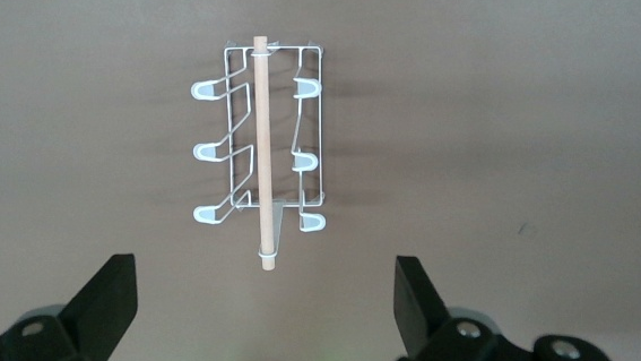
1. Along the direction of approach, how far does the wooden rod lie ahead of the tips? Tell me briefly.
The approach depth from the fingertips to the wooden rod is about 10.9 in.
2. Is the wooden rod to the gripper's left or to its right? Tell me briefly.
To reach the wooden rod, the hand has to go left.
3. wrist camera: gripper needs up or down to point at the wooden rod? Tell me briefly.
Pointing the TCP at the wooden rod means moving it in the image up.
